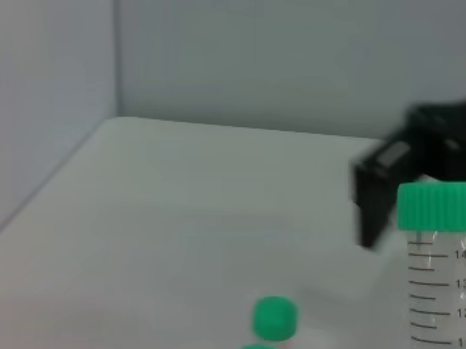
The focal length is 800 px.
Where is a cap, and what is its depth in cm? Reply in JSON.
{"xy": [273, 314], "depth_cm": 36.1}
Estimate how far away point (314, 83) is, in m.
0.814
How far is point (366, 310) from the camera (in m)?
0.556
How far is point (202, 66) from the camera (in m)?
0.827
